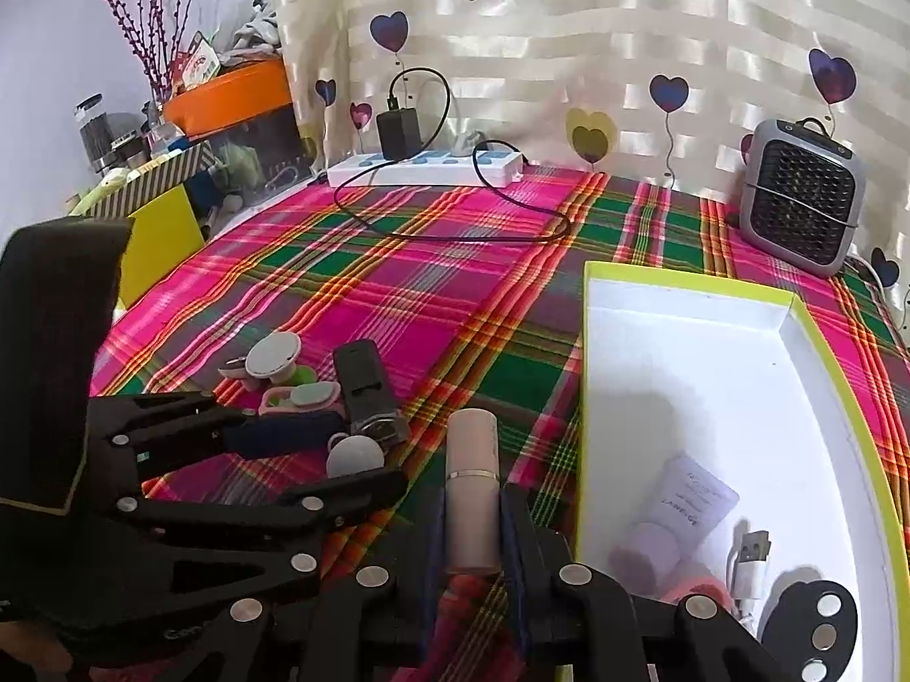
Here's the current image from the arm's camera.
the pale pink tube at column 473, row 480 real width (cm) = 1.5
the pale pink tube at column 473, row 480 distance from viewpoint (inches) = 4.6
